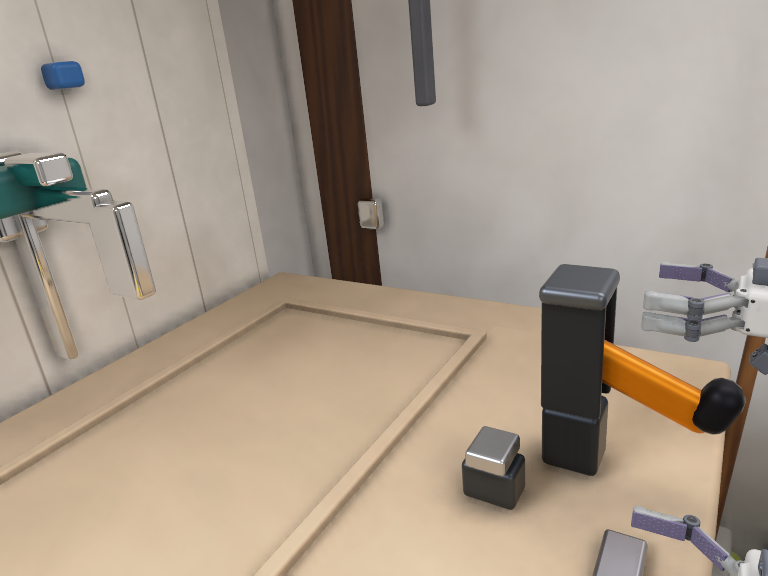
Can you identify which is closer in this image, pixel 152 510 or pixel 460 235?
pixel 152 510

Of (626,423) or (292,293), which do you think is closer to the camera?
(626,423)

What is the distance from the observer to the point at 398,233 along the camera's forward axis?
1883 mm

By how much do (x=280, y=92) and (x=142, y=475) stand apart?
134.9cm

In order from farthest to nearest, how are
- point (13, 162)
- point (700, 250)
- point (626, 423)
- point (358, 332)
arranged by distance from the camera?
point (700, 250)
point (358, 332)
point (13, 162)
point (626, 423)

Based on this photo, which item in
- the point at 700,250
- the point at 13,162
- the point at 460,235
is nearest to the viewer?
the point at 13,162

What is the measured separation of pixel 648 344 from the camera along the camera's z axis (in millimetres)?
1590

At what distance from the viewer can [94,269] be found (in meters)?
1.276

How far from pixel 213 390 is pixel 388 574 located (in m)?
0.578

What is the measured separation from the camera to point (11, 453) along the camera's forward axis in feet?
3.307

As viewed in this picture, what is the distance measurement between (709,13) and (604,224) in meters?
0.526

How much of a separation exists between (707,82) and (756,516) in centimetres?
119.7

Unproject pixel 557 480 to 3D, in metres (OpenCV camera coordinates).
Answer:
(0.247, 0.274, 0.817)

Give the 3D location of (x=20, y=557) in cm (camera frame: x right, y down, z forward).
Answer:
(-49.6, 36.8, 78.2)

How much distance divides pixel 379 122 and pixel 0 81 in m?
0.995

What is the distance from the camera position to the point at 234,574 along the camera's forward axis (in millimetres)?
720

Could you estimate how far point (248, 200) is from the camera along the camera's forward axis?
165.2 cm

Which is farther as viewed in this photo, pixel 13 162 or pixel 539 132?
pixel 539 132

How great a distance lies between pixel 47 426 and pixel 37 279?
290 millimetres

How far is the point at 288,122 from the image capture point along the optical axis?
76.05 inches

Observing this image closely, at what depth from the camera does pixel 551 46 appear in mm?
1432

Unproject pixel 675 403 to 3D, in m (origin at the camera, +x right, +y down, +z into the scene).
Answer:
(0.371, 0.147, 0.730)

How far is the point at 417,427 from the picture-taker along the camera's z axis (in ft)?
3.158
